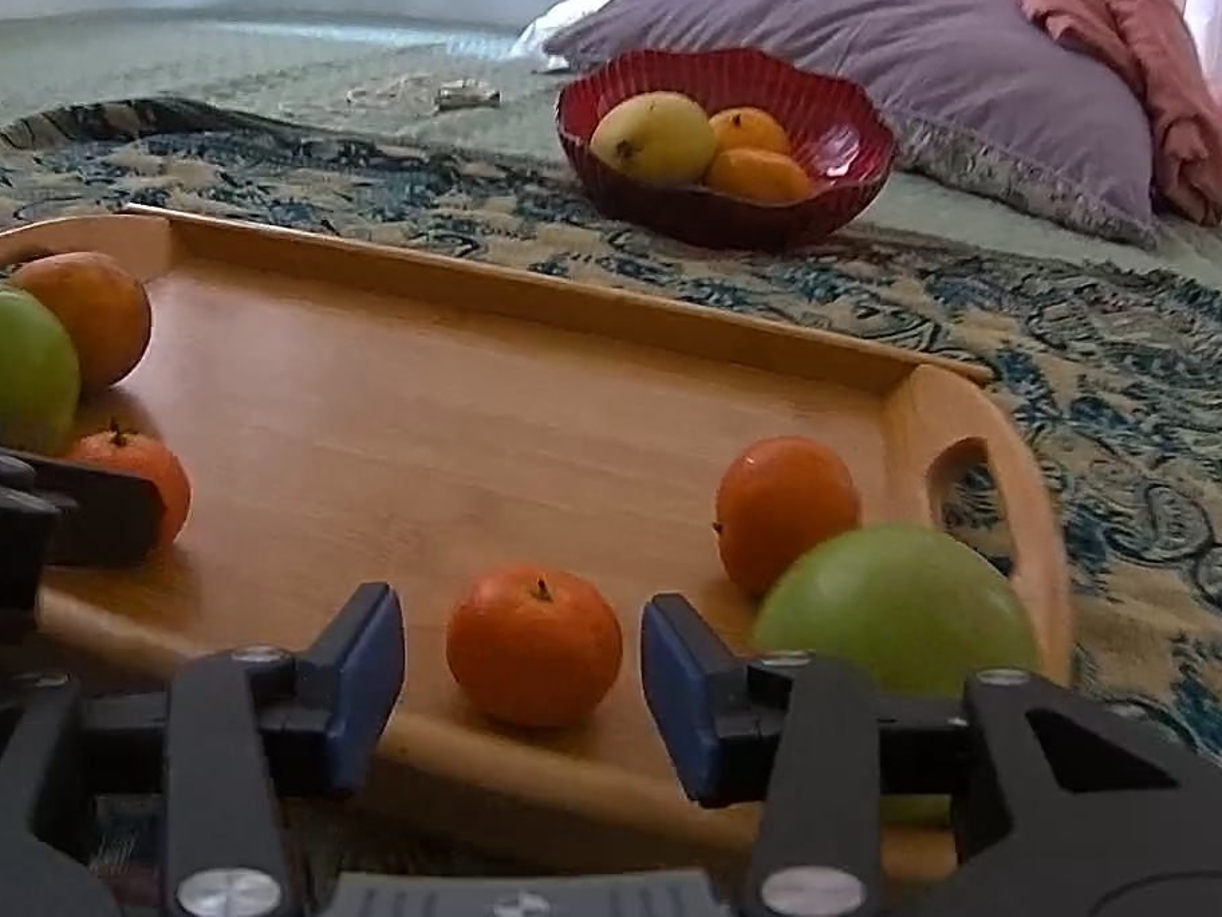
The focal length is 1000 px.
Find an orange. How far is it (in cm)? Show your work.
Pixel: (787, 495)
Edge pixels: (718, 547), (842, 459)
Size in pixels = √((842 - 718)² + (547 - 459)²) = 152 px
Real size ≈ 3.7 cm
Depth = focal length × real size / size in pixels = 1000 × 3.7 / 152 = 24.3 cm
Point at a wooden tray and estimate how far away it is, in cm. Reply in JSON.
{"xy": [414, 422], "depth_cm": 30.9}
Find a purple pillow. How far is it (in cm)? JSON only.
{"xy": [1002, 114], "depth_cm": 81.9}
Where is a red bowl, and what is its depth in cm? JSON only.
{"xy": [839, 138], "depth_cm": 61.8}
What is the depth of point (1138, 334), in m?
0.486
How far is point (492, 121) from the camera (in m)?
0.849
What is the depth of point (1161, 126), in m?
0.845
